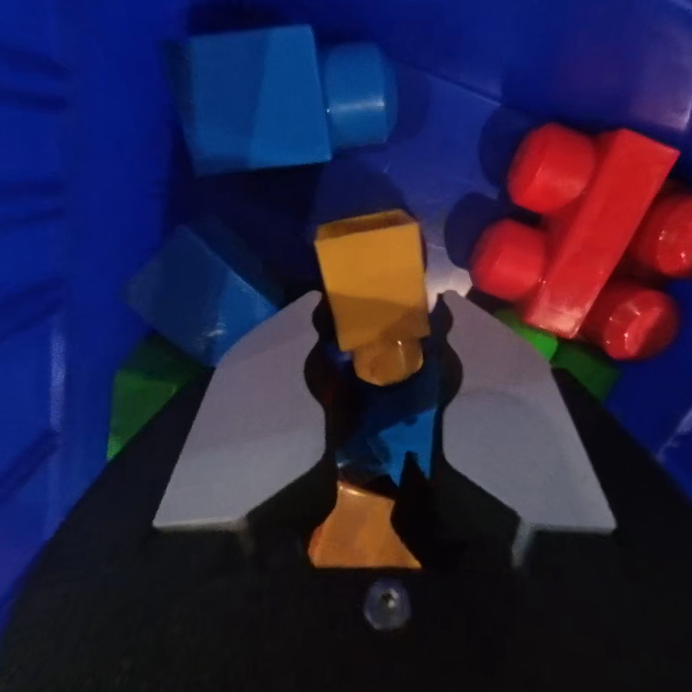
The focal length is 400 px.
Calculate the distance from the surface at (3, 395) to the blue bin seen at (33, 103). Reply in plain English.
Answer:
Around 6.3 cm.
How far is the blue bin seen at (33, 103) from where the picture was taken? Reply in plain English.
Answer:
8.0 cm or so.
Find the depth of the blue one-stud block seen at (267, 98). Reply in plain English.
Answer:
Around 10.1 cm.
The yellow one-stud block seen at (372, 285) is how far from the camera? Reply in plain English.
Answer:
Around 12.3 cm.
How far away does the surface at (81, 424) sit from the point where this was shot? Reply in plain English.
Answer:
I'd estimate 13.1 cm.
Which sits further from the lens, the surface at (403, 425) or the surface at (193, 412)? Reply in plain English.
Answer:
It would be the surface at (403, 425).
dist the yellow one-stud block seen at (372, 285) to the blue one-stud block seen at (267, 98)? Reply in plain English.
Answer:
The distance is about 5.7 cm.
